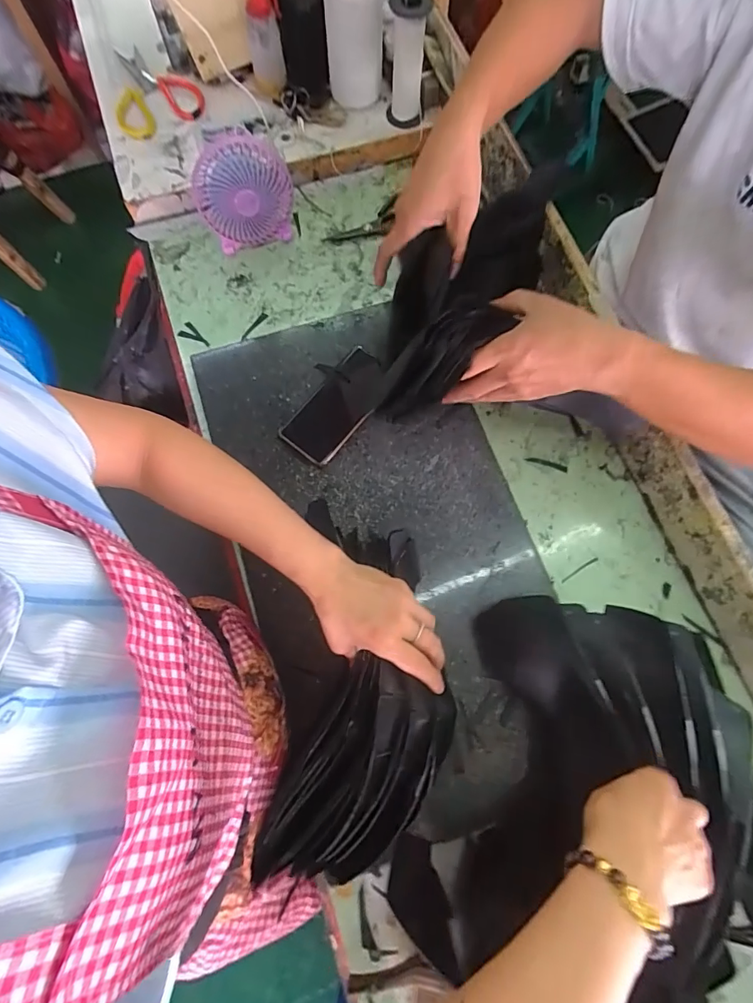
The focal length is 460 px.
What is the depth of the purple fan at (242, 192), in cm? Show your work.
Edge pixels: (231, 130), (231, 253)
True size across the line of sight ≈ 17.5 cm
Apparent size = 253 - 130 = 123 px
Depth = focal length * true size / apparent size = 460 * 17.5 / 123 = 65.4 cm
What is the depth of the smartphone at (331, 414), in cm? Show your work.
Edge pixels: (369, 353), (298, 453)
True size across the line of sight ≈ 15.9 cm
Apparent size = sqrt((369 - 298)^2 + (453 - 353)^2) = 123 px
Depth = focal length * true size / apparent size = 460 * 15.9 / 123 = 59.5 cm
